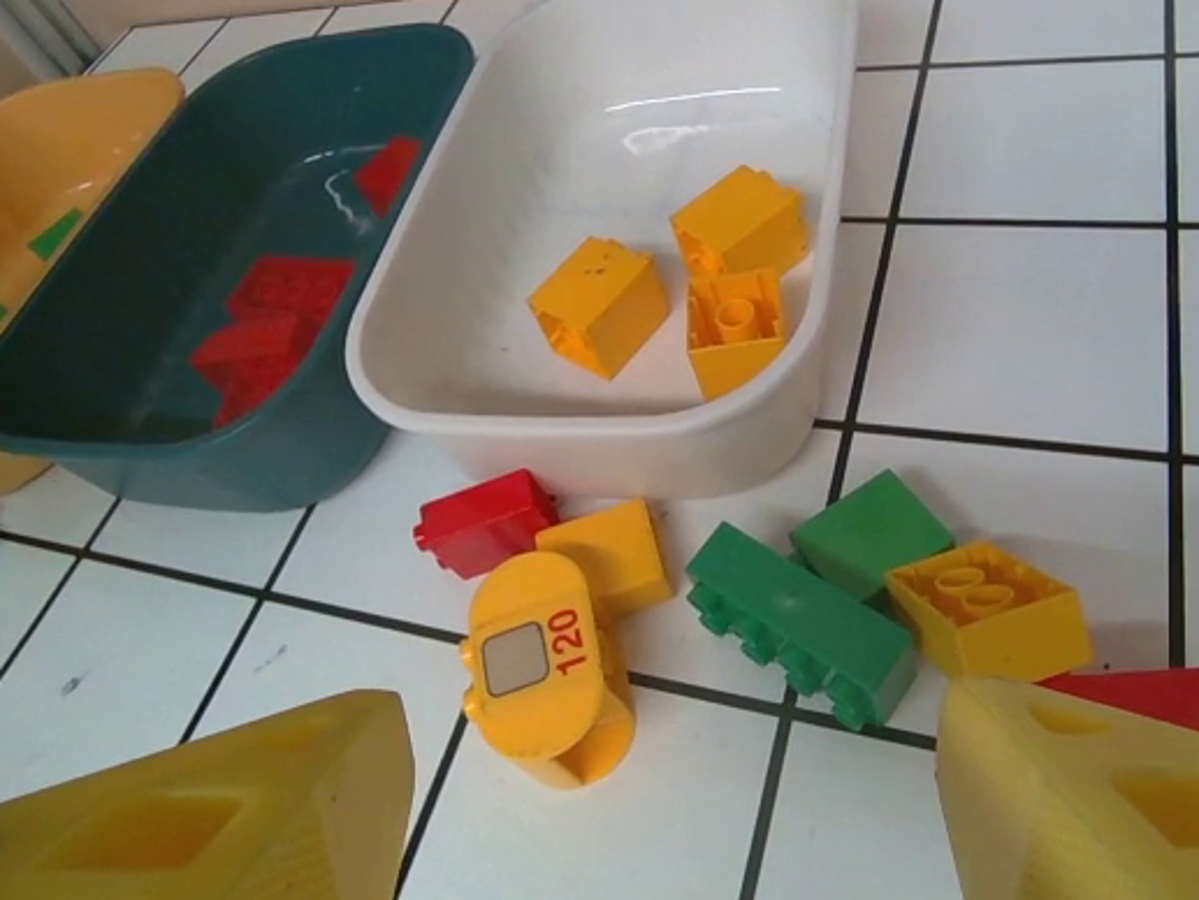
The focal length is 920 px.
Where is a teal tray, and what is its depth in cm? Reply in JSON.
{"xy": [89, 386], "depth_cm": 39.5}
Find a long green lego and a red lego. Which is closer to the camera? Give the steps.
Long green lego: at (843, 652), depth ~ 23.9 cm
Red lego: at (481, 525), depth ~ 29.4 cm
Compare the depths: 23.9 < 29.4
Closer to the camera: long green lego
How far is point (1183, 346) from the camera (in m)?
0.299
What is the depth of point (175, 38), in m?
0.664
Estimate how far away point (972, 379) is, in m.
0.313
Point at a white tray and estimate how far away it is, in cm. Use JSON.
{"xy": [636, 86], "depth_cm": 43.9}
